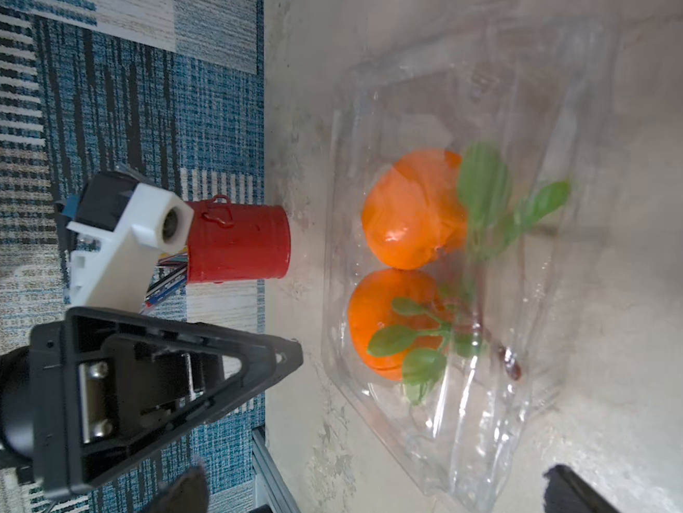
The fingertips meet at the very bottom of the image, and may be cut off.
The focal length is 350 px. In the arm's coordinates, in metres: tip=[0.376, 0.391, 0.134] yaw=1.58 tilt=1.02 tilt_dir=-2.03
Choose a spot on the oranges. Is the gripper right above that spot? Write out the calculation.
Oranges: at (409, 213)
Going straight down, the gripper lands at: (587, 397)
Offset right in the image ≈ -0.068 m
Offset up in the image ≈ 0.081 m
Image right, in the arm's axes = (cos(yaw), sin(yaw)) = (cos(1.58), sin(1.58)) = (-0.009, 1.000)
Image up, in the arm's axes = (-sin(yaw), cos(yaw)) = (-1.000, -0.009)
Move = offset right · image right + offset up · image up = -0.068 · (-0.009, 1.000) + 0.081 · (-1.000, -0.009) = (-0.080, -0.069) m
Target = tip + move = (0.376, 0.391) + (-0.080, -0.069) = (0.296, 0.322) m
Distance to move = √((-0.080)² + (-0.069)²) = 0.106 m
Lined up (within 0.02 m)? 0.106 ≥ 0.02, so no
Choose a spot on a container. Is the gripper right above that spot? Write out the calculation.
Container: at (477, 465)
Going straight down, the gripper lands at: (587, 397)
Offset right in the image ≈ -0.064 m
Offset up in the image ≈ -0.060 m
Image right, in the arm's axes = (cos(yaw), sin(yaw)) = (cos(1.58), sin(1.58)) = (-0.009, 1.000)
Image up, in the arm's axes = (-sin(yaw), cos(yaw)) = (-1.000, -0.009)
Move = offset right · image right + offset up · image up = -0.064 · (-0.009, 1.000) + (-0.060) · (-1.000, -0.009) = (0.061, -0.063) m
Target = tip + move = (0.376, 0.391) + (0.061, -0.063) = (0.437, 0.328) m
Distance to move = √(0.061² + (-0.063)²) = 0.088 m
Lined up (within 0.02 m)? 0.088 ≥ 0.02, so no
